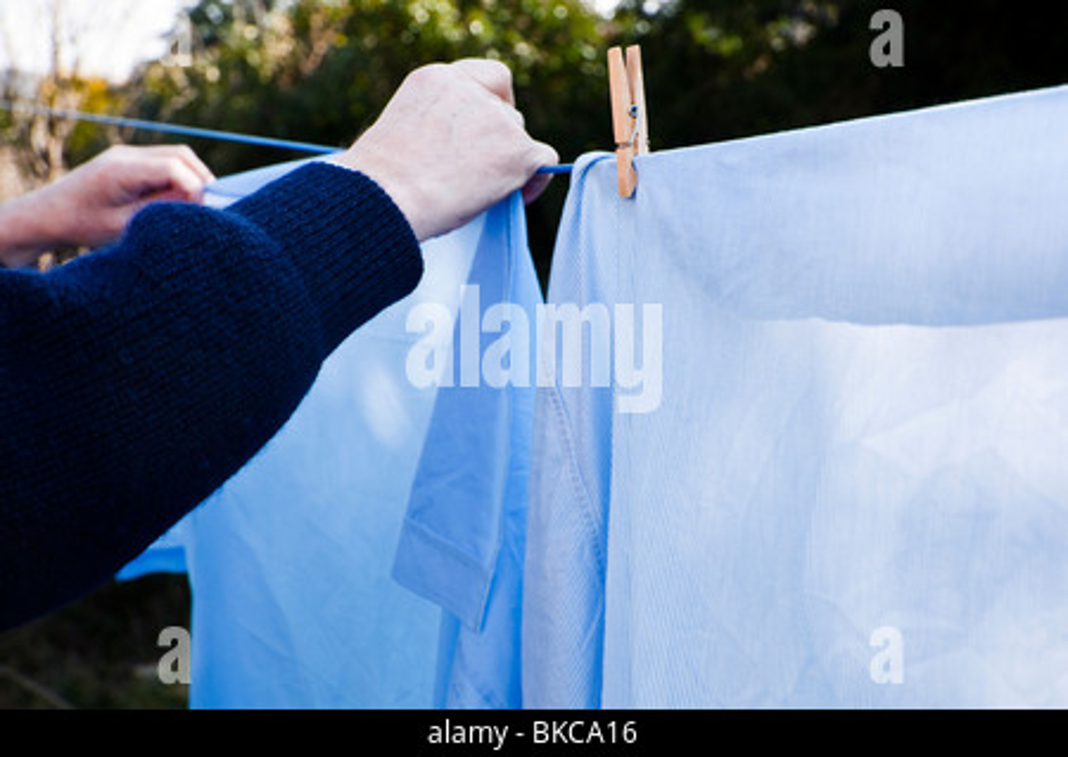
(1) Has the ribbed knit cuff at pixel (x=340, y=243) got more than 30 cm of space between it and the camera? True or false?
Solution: True
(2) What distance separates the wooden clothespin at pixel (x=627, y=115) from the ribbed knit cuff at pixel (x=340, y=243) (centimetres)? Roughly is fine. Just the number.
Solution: 22
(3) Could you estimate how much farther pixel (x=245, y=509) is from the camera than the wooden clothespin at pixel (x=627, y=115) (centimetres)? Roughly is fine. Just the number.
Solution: 28
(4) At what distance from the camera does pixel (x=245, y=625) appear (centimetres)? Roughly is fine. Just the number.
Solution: 112
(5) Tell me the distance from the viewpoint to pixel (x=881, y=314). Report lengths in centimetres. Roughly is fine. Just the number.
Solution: 76
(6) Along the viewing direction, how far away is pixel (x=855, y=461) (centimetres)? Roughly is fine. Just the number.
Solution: 77
